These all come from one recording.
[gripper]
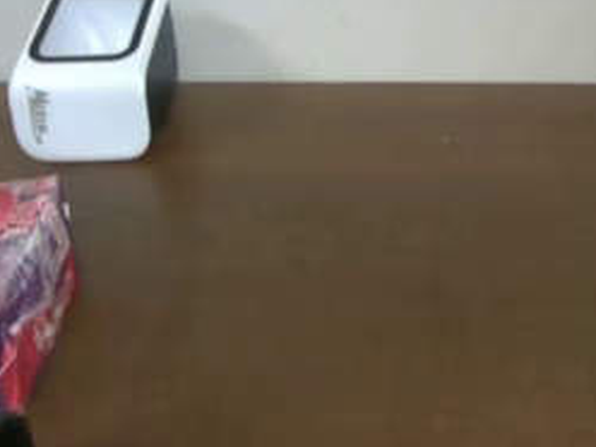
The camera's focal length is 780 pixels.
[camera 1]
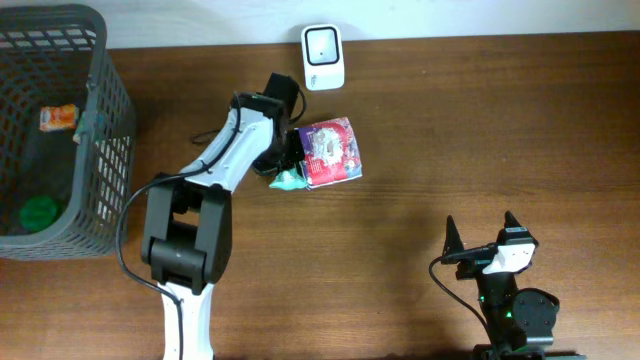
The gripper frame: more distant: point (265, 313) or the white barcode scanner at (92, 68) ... The white barcode scanner at (92, 68)
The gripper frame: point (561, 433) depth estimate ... 30.9 cm
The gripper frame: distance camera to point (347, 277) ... 41.1 cm
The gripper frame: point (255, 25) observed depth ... 62.3 cm
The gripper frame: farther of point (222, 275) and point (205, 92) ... Point (205, 92)
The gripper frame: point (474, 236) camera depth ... 43.1 cm
